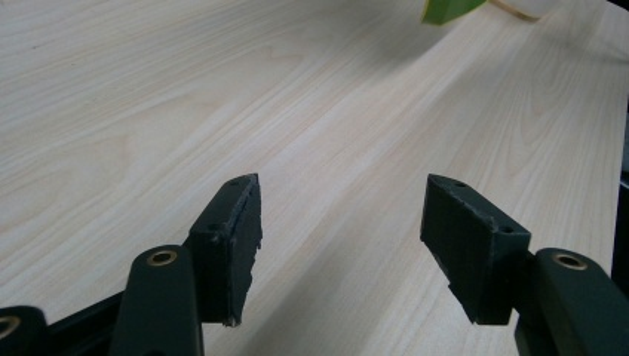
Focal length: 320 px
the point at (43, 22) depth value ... 20.8cm
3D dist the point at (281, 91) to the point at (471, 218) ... 16.4cm
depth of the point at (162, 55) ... 21.2cm
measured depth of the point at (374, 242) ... 16.4cm
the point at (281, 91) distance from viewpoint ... 21.5cm
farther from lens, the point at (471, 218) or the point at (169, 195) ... the point at (169, 195)
